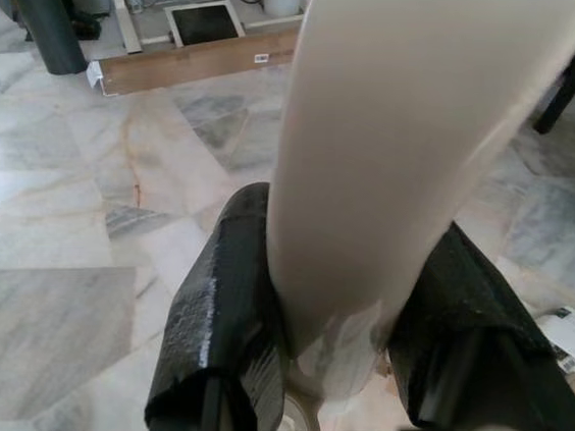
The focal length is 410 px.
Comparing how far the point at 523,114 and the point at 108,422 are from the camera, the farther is the point at 108,422.
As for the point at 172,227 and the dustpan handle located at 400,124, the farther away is the point at 172,227.
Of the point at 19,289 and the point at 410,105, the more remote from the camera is the point at 19,289.
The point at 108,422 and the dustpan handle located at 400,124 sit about 33 inches from each other.
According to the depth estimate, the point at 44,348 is 31 inches from the camera.
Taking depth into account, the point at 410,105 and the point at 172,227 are 38 inches apart.
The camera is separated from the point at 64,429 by 28 inches.
